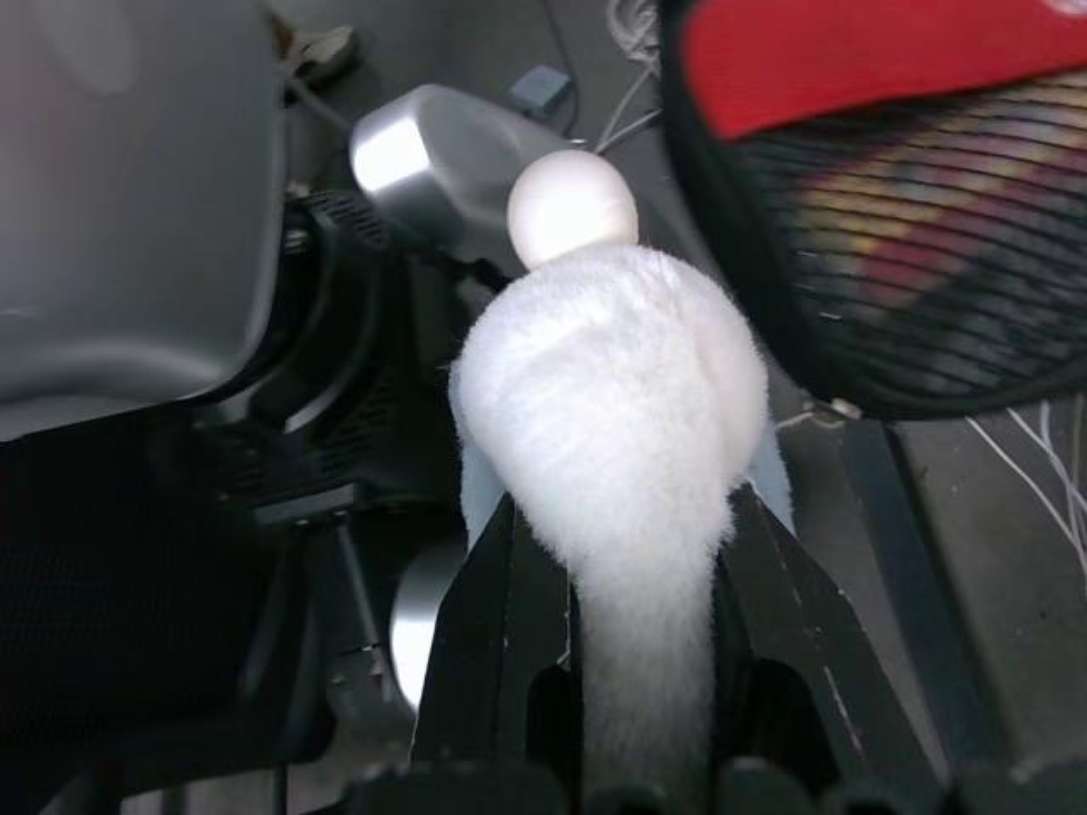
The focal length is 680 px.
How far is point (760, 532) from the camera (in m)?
0.072
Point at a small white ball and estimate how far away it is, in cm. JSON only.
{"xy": [573, 204], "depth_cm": 8.9}
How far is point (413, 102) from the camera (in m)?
0.319
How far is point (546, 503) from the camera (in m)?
0.070
